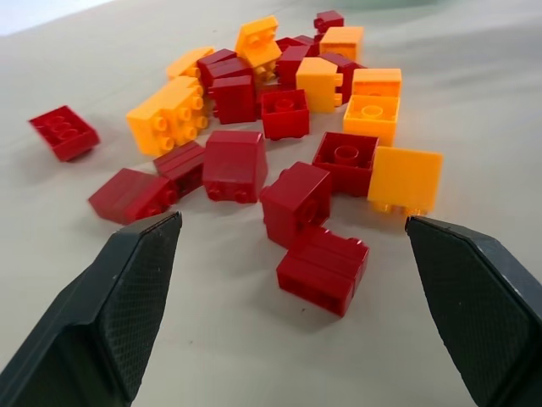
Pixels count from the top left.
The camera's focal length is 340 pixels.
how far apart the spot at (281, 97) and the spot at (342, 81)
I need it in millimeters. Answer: 48 mm
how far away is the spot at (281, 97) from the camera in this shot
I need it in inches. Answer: 9.2 in
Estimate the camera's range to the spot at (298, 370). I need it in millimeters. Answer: 115 mm
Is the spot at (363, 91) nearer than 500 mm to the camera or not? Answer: Yes
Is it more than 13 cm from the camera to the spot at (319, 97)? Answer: Yes
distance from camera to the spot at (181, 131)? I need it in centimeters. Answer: 23.0 cm
